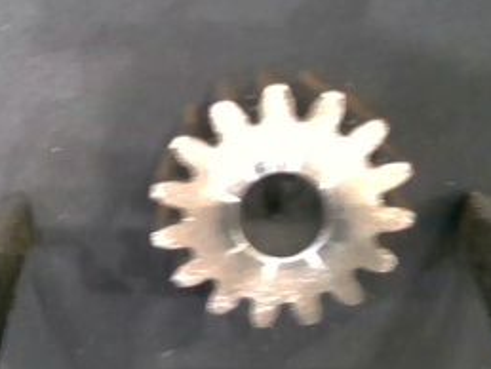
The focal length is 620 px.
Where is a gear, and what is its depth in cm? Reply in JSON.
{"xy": [288, 153], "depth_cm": 11.2}
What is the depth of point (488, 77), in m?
0.115
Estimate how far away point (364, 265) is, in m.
0.117
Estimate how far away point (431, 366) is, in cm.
14.1
